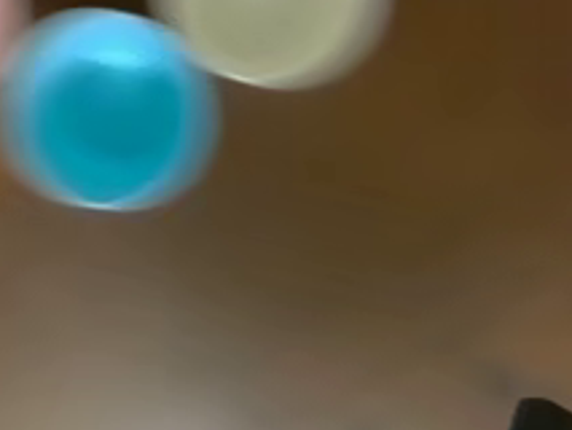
In terms of distance from the camera, by what margin does pixel [457, 262] exceed pixel [216, 60] in inches?
Answer:
3.9 inches.
Please report the distance between the lens and pixel [25, 138]. Answer in inches.
Answer:
13.1 inches.
How far is pixel [25, 138] from pixel [457, 262] in inches?
Answer:
8.3 inches.
